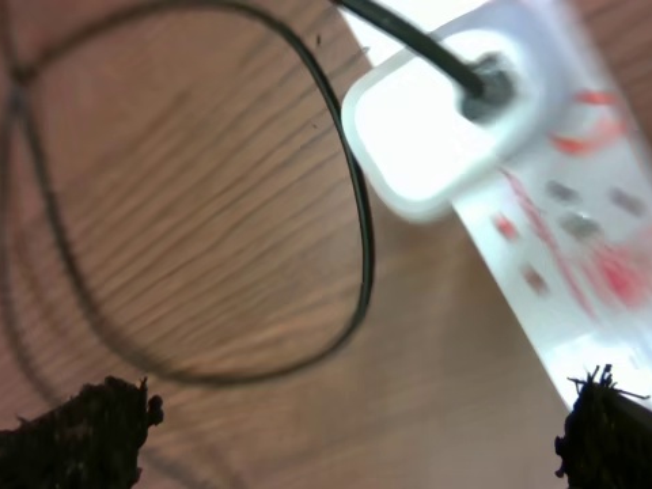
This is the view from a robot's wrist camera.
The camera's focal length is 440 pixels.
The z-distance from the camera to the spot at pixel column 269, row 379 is 24 centimeters.
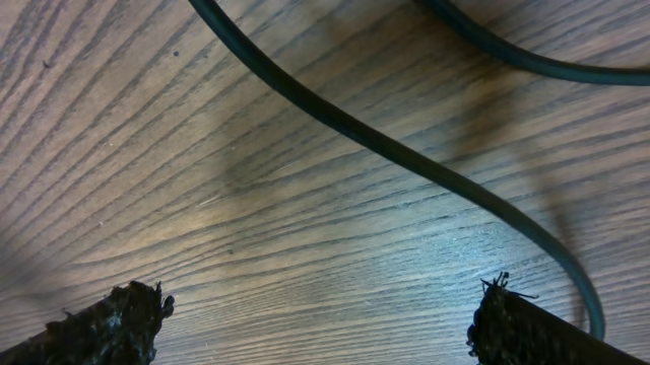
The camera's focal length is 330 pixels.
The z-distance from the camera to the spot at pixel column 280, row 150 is 13 centimeters.
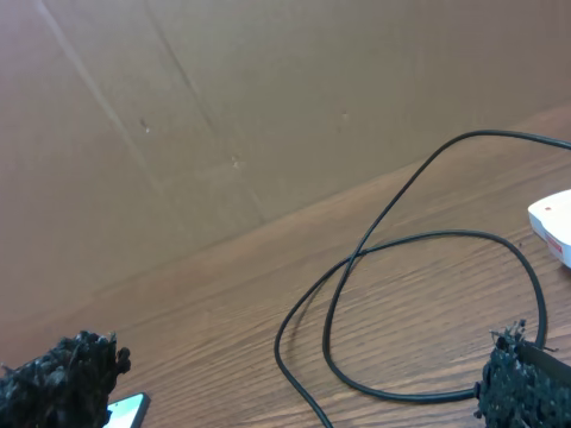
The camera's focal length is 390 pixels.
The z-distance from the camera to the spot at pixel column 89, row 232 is 71 centimeters.
